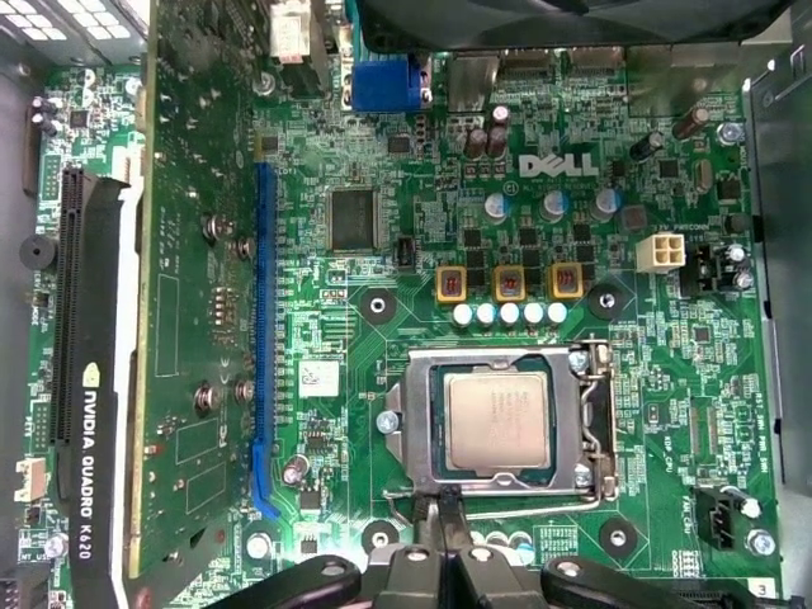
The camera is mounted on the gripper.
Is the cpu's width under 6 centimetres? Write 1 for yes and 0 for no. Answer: 1
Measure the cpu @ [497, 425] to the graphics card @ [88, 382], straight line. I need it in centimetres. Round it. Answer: 11 centimetres
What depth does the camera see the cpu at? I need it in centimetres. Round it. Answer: 16 centimetres
